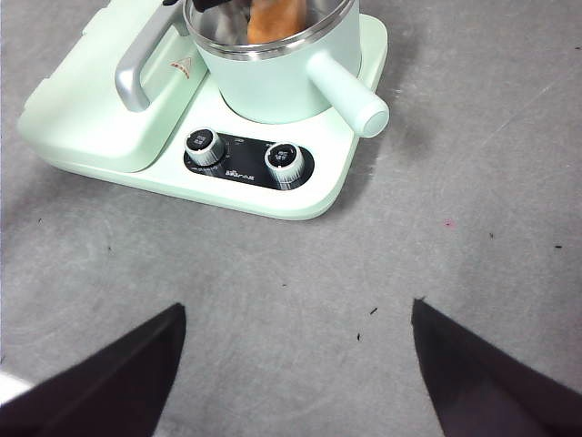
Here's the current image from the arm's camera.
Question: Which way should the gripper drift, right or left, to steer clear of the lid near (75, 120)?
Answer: right

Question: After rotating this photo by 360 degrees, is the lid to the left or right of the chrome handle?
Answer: left

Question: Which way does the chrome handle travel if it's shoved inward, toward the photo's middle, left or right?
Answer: right

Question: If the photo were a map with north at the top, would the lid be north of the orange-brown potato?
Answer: no

